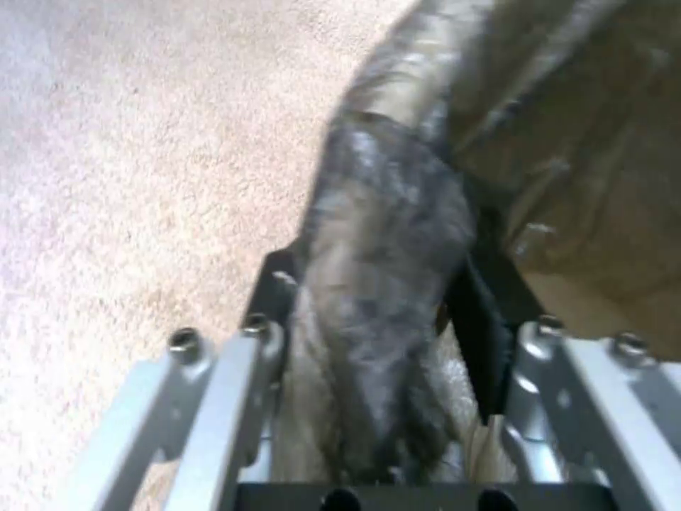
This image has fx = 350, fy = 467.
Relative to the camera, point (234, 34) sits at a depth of 15 inches.
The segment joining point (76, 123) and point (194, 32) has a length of 5 inches.
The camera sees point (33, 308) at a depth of 11 inches.
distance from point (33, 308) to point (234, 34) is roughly 11 inches
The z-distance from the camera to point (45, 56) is 14 inches.
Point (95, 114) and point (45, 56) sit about 3 inches from each other.
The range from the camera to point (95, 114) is 13 inches.
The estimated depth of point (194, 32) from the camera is 15 inches.
